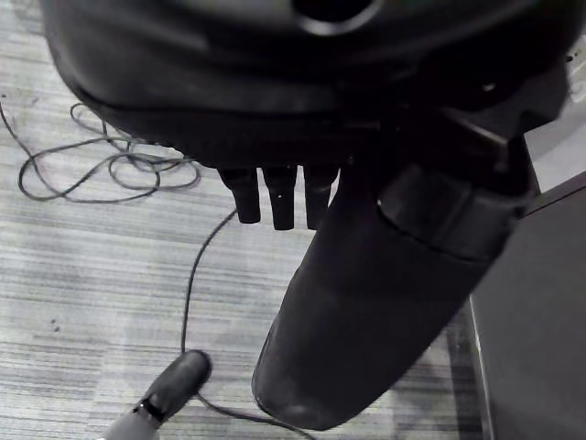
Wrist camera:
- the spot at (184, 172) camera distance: 697 mm
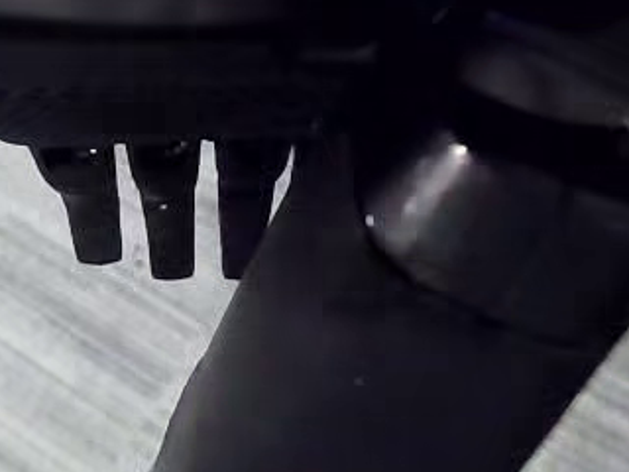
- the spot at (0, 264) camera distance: 621 mm
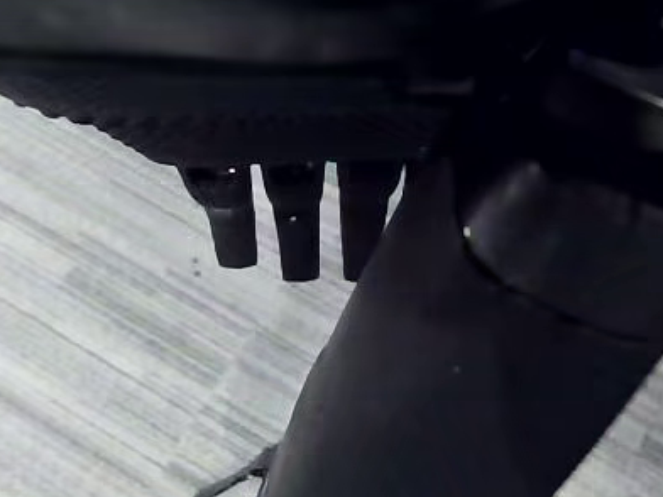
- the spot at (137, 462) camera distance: 587 mm
